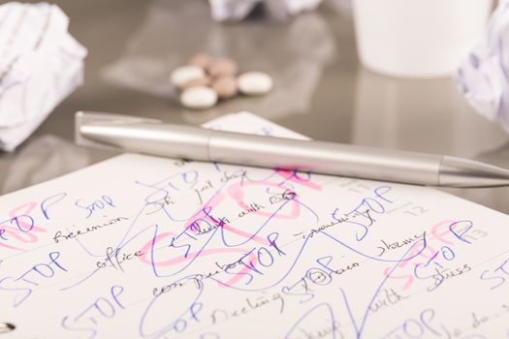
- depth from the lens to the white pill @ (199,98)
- 468 mm from the camera.
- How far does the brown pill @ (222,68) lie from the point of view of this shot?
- About 490 mm.
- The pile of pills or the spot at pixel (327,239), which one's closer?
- It's the spot at pixel (327,239).
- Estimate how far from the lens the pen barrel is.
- 409 mm, roughly.
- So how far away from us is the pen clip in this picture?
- Maybe 436 mm.
